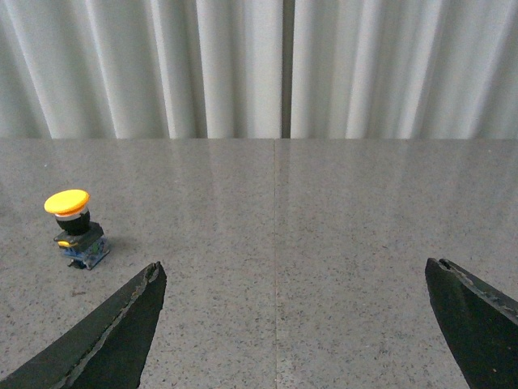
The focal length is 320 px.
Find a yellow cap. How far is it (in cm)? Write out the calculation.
Position in the image: (65, 203)
Endpoints: (45, 202), (87, 202)
Size in the image = 87 − 45 = 42 px
Physical size ≈ 3.8 cm
Depth = focal length × physical size ÷ size in the image = 320 × 3.8 ÷ 42 = 29.0 cm
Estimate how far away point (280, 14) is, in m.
0.583
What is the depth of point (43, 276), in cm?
32.9
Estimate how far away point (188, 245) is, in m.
0.373
